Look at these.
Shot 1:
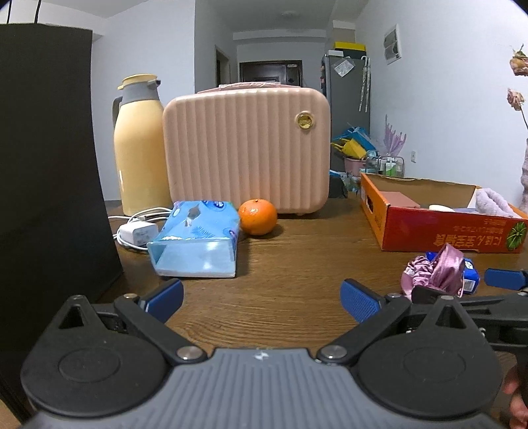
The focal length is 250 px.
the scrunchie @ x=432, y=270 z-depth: 20.7 cm
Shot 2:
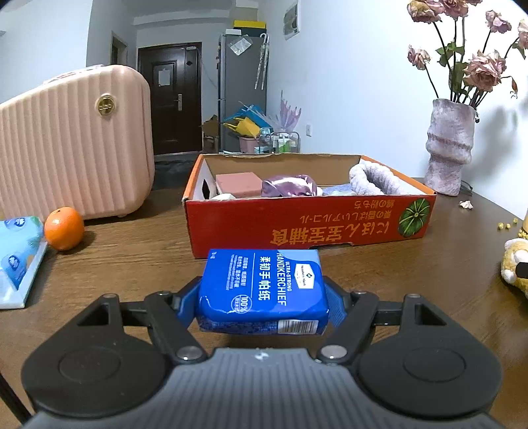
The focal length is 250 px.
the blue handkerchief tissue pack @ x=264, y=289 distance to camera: 12.6 cm
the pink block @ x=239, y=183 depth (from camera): 40.0 cm
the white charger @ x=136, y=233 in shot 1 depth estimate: 34.3 cm
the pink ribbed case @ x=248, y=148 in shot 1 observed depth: 41.0 cm
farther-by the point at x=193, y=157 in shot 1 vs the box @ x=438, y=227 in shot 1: 12.6 cm
